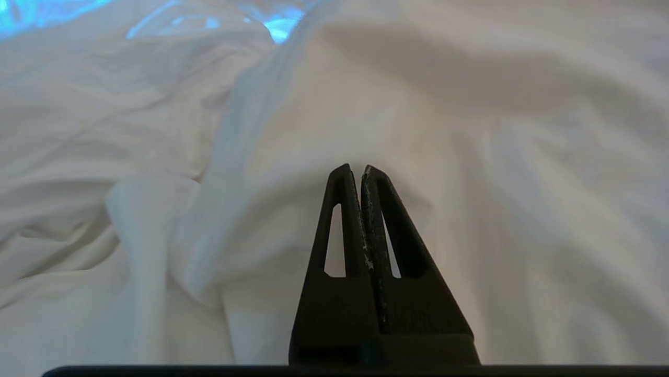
point column 138, row 75 vs point column 29, row 136 nearer camera: point column 29, row 136
distance point column 18, row 119 to point column 29, row 136 (centimetres): 1.8
camera depth of point column 149, row 47 (centimetres): 36.3
point column 21, row 153 depth from viewpoint (centimetres): 25.4
